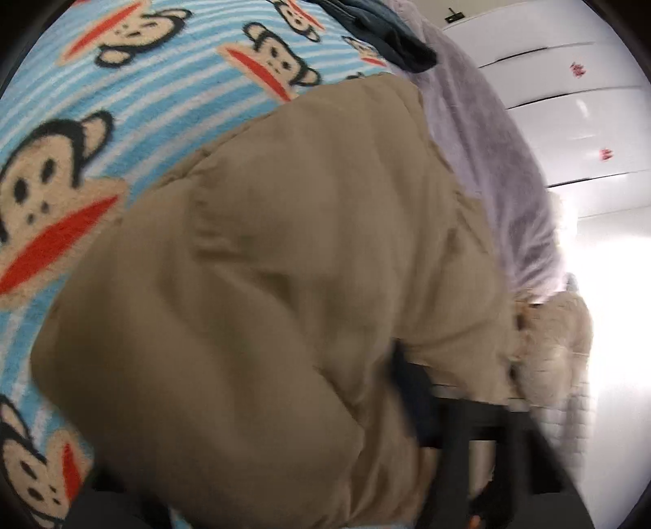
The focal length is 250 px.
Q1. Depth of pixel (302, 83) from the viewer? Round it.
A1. 5 in

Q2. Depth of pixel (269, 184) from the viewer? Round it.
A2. 3 in

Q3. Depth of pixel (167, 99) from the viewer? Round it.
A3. 3 in

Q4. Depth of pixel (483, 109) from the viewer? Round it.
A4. 19 in

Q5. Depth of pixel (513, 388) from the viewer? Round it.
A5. 22 in

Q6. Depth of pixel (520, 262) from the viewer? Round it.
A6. 25 in

